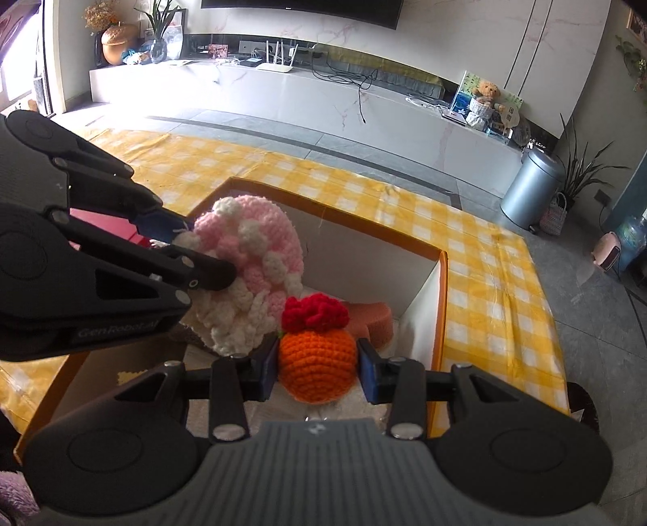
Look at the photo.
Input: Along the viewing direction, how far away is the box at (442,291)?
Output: about 22.3 cm
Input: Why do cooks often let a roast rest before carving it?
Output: Resting helps the meat keep more of its juices when it's cut.
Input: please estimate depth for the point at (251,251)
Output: about 16.8 cm
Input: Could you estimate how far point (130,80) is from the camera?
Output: about 147.5 cm
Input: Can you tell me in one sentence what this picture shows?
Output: Black gripper jaws hold an orange crocheted item with a red top over an open box of soft items, on a table with a yellow checkered cloth in a living room.
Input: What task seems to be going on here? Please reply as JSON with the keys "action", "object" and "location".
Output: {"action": "picking up or putting down", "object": "orange crocheted item with a red top", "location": "open box on the table"}
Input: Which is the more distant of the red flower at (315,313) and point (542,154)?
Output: point (542,154)
